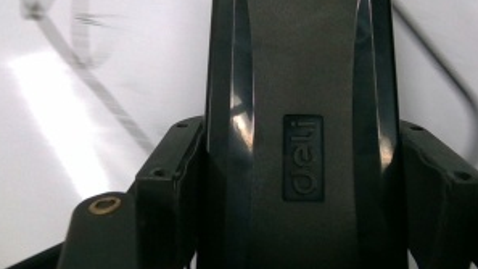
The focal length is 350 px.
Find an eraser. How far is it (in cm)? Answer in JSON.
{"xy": [298, 123], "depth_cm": 7.7}
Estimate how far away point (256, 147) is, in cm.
7.7
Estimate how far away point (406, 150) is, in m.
0.077
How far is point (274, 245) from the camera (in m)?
0.073
